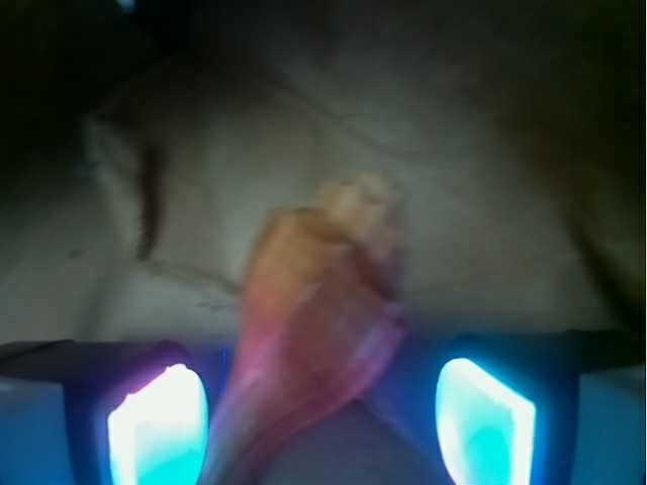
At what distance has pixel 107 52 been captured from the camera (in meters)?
0.080

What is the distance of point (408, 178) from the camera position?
0.274 ft

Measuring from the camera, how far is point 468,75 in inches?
2.90

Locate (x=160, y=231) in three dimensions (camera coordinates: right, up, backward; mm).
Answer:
(-34, 4, -77)

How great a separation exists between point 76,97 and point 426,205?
94mm

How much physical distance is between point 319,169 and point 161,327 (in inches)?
2.10

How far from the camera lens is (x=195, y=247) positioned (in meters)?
0.078

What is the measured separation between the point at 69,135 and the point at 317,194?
6.6 cm

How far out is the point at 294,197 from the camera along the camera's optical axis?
0.081 m

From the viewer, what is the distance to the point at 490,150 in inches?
3.13

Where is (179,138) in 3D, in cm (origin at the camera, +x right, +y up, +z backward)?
(-3.1, 2.6, -8.0)

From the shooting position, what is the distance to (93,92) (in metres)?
0.082

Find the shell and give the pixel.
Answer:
(324, 322)

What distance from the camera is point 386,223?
0.266 ft

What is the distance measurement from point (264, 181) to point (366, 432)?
0.206 feet
